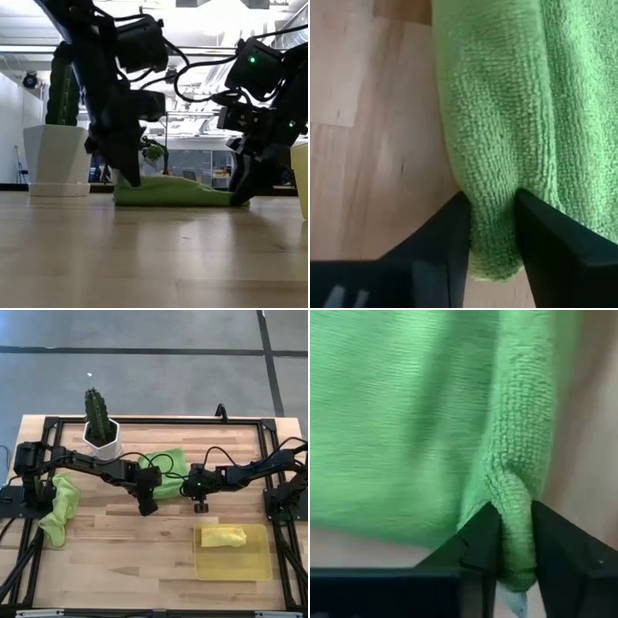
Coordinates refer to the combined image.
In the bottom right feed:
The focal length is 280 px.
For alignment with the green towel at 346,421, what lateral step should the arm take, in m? Around 0.074 metres left.
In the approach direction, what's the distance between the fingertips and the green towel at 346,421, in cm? 2.2 centimetres ahead.
